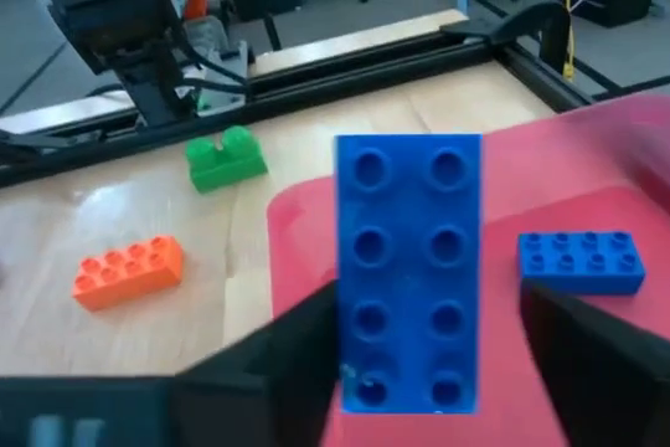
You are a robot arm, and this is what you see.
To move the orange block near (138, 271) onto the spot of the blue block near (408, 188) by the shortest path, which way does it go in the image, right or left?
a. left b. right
b
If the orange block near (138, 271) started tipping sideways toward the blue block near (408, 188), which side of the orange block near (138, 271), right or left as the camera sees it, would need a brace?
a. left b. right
b
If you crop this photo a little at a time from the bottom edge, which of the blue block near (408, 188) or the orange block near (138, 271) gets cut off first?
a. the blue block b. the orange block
b
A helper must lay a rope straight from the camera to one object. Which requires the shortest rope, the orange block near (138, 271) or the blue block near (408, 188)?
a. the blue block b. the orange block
a
